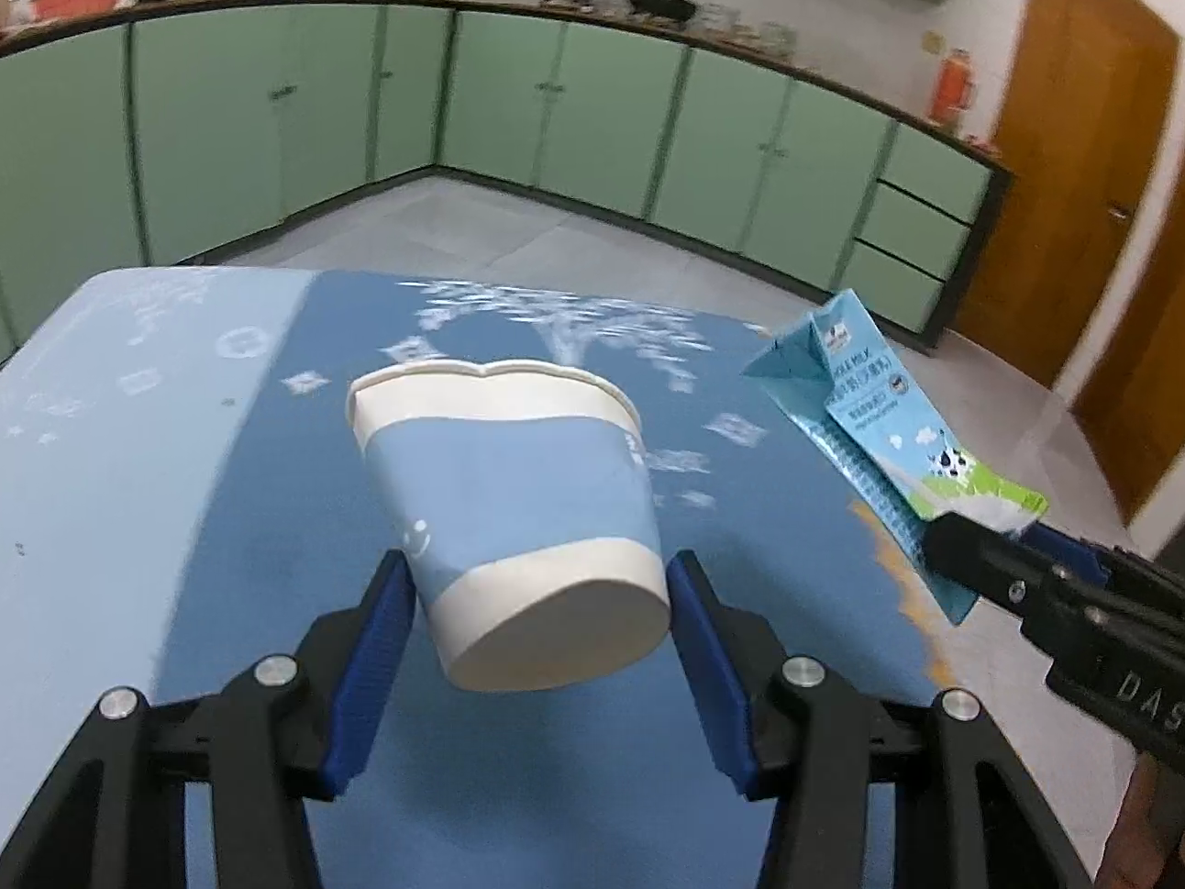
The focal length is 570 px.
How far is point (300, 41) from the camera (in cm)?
123.2
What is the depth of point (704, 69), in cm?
154.6
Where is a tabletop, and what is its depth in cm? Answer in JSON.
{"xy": [80, 561], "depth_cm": 17.3}
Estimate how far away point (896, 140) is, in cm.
138.2
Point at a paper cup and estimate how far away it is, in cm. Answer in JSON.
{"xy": [511, 487], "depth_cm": 11.7}
